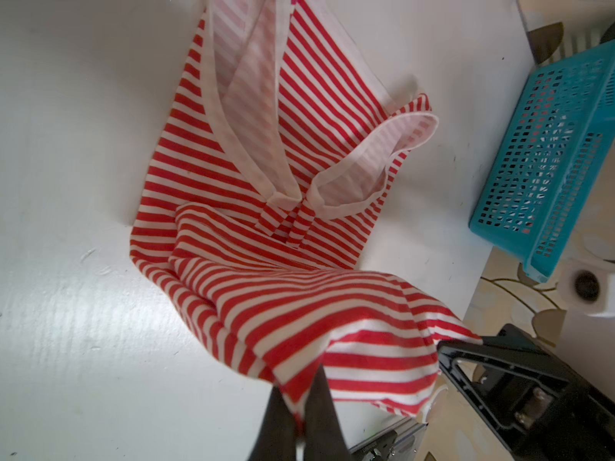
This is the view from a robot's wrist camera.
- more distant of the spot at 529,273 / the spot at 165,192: the spot at 529,273
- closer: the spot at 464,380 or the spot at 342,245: the spot at 464,380
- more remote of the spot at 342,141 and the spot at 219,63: the spot at 342,141
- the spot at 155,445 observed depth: 22.4cm
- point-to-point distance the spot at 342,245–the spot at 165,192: 18.2cm
